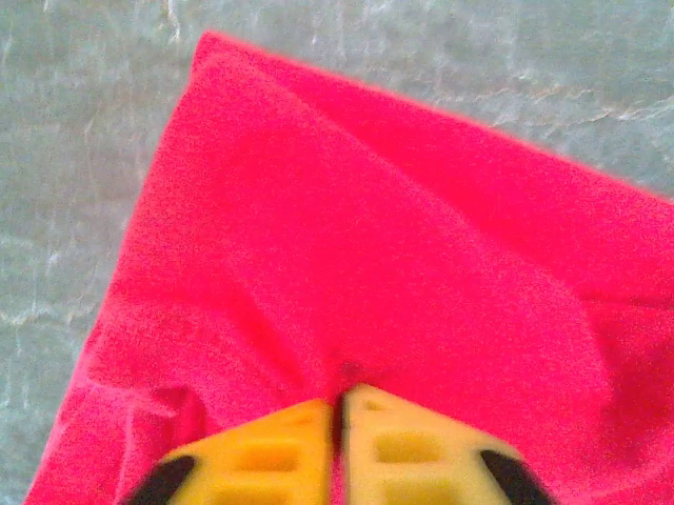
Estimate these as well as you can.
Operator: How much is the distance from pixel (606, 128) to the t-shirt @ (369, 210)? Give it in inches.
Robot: 3.5 in
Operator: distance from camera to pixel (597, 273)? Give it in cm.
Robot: Somewhere near 14.1 cm.
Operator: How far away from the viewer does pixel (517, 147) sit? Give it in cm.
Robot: Around 14.0 cm.
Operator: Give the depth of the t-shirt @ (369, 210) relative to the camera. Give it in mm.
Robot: 140 mm or so.
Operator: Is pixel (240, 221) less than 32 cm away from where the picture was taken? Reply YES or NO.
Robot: YES.
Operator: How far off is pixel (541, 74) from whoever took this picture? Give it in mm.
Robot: Maybe 143 mm.
